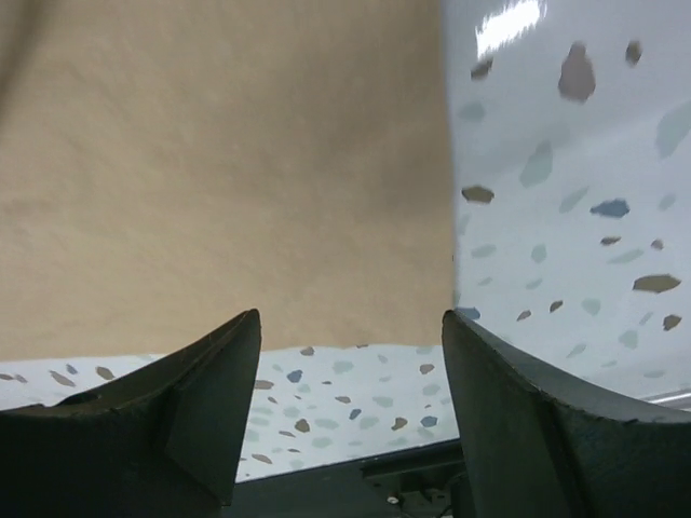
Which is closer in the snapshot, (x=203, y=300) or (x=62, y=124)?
(x=62, y=124)

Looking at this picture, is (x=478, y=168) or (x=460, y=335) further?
(x=478, y=168)

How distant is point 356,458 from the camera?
354 mm

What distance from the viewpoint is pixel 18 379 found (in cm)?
31.1

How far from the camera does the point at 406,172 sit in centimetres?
17.7

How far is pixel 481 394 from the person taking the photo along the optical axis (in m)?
0.103

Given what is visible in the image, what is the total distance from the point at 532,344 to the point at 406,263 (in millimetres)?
96

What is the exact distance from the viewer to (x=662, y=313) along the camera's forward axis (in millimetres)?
219

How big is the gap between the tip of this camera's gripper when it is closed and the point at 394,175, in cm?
6.6

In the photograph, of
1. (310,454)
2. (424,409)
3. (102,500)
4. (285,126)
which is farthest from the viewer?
(310,454)

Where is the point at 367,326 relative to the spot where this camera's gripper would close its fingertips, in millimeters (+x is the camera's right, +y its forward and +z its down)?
(9, 94, 17)

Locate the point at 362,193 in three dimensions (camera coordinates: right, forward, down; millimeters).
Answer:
(4, 186, -31)

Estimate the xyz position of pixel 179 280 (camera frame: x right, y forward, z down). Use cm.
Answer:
(-9.5, 23.0, 0.8)

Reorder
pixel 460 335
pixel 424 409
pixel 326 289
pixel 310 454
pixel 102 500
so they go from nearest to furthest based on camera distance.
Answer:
1. pixel 102 500
2. pixel 460 335
3. pixel 326 289
4. pixel 424 409
5. pixel 310 454

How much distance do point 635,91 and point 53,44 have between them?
21.1 centimetres

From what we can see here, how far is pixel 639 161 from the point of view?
166mm

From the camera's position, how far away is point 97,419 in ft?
0.179

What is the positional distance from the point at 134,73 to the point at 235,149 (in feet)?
0.148

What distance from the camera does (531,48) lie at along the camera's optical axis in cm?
14.3

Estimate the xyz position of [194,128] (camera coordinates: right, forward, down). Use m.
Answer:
(-0.065, 0.172, -0.056)

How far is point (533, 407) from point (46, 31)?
19.5cm

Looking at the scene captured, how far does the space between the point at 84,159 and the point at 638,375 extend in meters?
0.319

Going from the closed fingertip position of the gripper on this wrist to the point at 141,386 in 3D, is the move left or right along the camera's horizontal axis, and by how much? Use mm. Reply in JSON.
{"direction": "left", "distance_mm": 39}

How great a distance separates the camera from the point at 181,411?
8.0 centimetres

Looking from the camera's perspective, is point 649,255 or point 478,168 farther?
point 649,255

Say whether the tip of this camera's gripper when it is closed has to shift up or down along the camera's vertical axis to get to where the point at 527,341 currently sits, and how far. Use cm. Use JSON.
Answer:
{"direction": "down", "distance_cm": 2.5}
